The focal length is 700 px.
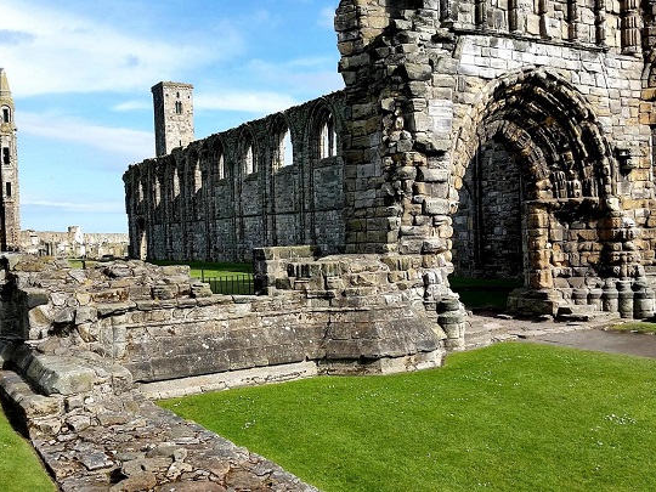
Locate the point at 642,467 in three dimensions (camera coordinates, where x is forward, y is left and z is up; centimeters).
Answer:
(631, -279, -197)

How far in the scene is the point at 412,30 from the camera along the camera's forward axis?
12.5 m

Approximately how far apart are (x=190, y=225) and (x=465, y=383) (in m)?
40.4

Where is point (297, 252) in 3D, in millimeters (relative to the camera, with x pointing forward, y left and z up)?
(12071, 532, -104)

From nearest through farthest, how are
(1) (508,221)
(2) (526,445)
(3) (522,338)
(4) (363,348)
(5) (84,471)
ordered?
(5) (84,471)
(2) (526,445)
(4) (363,348)
(3) (522,338)
(1) (508,221)

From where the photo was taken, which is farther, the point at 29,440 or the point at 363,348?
the point at 363,348

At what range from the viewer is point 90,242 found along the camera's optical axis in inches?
2534

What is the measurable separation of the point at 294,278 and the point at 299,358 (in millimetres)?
1206

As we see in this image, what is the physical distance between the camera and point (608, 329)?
14269 mm

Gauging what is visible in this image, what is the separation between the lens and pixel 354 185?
13470 mm

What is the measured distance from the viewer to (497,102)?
14117 mm

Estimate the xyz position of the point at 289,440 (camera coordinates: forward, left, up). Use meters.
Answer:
(7.13, 0.39, -1.97)

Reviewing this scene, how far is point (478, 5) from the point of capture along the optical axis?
13617 millimetres

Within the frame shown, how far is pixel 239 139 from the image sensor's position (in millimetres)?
41331

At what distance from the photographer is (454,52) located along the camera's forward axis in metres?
13.1

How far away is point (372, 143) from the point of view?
13.1 m

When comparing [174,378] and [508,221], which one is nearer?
[174,378]

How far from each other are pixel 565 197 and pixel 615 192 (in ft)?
3.42

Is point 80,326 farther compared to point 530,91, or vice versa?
point 530,91

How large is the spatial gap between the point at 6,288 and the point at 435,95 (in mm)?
7765

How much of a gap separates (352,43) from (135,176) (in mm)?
48305

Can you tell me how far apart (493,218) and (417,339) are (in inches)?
575

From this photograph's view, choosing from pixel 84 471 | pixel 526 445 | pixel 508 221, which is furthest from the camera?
pixel 508 221
